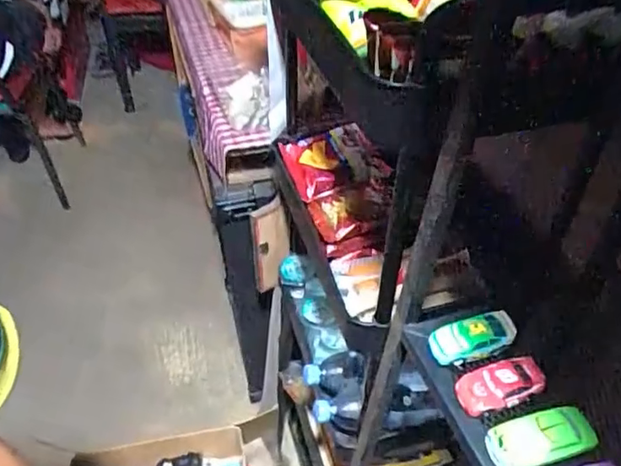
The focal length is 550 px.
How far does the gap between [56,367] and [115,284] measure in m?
0.350

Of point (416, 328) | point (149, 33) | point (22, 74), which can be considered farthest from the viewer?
point (149, 33)

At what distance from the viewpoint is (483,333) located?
47.8cm

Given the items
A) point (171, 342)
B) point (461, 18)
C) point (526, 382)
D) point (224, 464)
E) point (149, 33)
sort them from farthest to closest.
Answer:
point (149, 33), point (171, 342), point (224, 464), point (526, 382), point (461, 18)

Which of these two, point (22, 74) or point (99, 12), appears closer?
point (22, 74)

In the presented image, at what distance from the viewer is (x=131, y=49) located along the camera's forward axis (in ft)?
8.510

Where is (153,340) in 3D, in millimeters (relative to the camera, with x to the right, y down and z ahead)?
(-484, 332, 1740)

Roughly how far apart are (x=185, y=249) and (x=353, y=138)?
4.378 ft

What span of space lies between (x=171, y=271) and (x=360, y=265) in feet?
4.845

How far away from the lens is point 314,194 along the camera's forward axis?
31.34 inches

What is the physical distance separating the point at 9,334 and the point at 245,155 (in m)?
0.657

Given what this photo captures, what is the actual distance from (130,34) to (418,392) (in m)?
2.245

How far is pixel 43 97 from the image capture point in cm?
220.1

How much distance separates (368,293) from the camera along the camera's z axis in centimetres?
66.5

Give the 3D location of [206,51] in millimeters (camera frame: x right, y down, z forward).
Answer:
(-234, -410, 1263)

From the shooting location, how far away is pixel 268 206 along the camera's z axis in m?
1.020

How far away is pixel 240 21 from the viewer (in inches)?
45.65

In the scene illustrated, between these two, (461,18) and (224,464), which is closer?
(461,18)

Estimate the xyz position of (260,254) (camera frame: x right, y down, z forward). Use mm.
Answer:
(-93, 40, 1034)

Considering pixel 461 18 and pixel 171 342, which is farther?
pixel 171 342

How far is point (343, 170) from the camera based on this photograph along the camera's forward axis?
2.619ft

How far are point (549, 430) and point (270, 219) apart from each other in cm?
68.3

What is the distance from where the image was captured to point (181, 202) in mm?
2048
